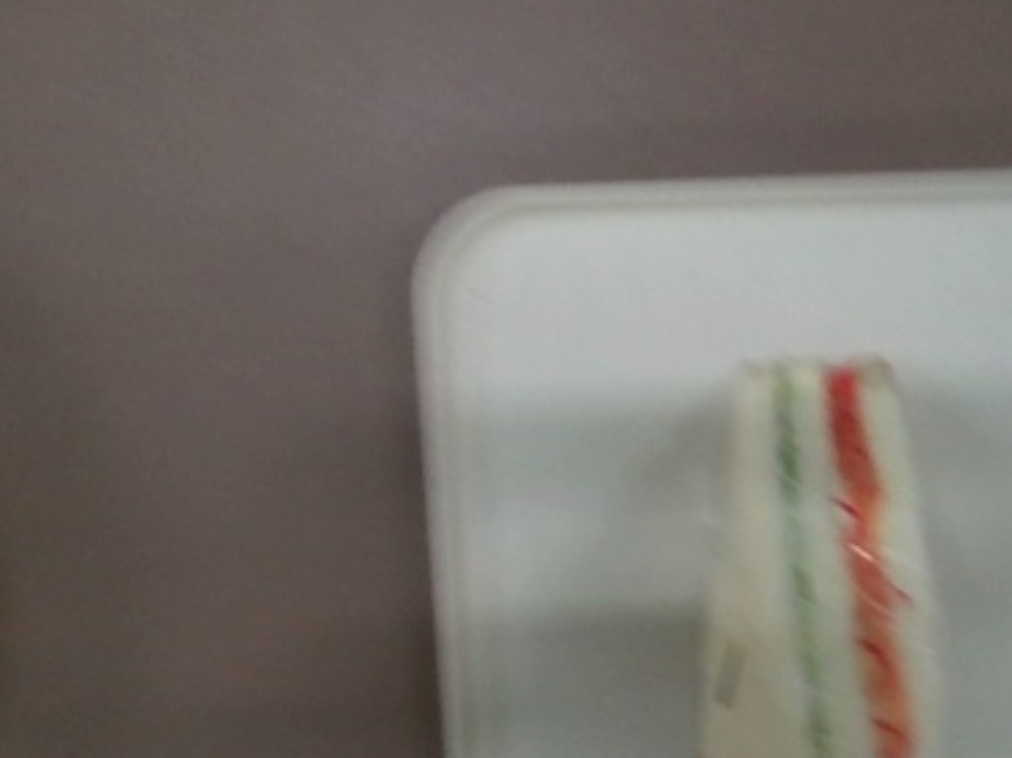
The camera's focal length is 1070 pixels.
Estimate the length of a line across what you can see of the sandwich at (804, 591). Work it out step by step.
Actual size ≈ 6.9 cm
Edge pixels: (707, 591), (933, 591)
Size in pixels = 933 - 707 = 226 px
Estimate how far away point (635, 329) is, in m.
0.349
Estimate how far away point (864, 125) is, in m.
0.335
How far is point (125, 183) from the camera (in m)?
0.343
